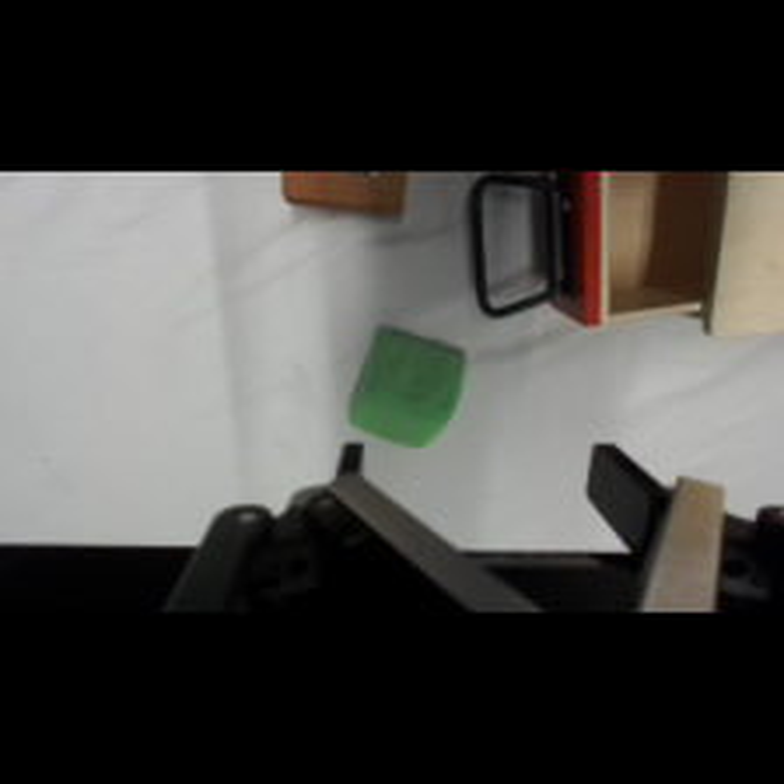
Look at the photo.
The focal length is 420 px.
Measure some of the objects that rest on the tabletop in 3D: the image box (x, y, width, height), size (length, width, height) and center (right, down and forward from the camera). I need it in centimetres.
- green block: [350, 329, 116, 119]; [9.5, 8.6, 4.0]; [1.3, -0.1, 37.5] cm

